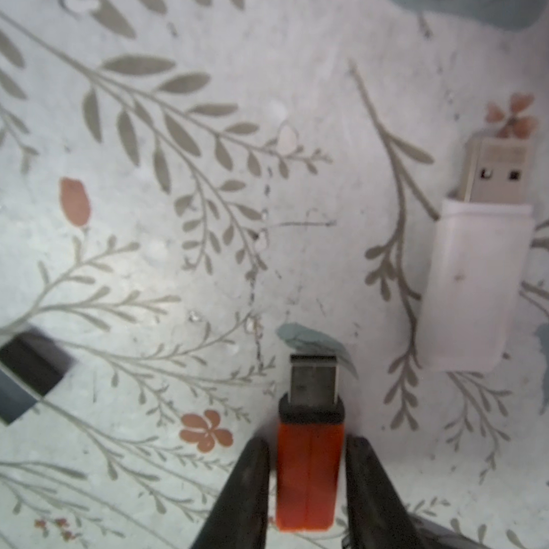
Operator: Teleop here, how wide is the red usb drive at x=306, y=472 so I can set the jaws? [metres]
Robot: 0.018 metres
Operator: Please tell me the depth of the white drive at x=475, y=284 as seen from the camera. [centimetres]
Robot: 7.4 centimetres
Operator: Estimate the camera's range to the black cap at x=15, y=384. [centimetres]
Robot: 7.8 centimetres
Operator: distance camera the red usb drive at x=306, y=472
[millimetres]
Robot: 92 millimetres
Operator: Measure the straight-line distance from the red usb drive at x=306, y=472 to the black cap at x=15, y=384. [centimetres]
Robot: 7.4 centimetres
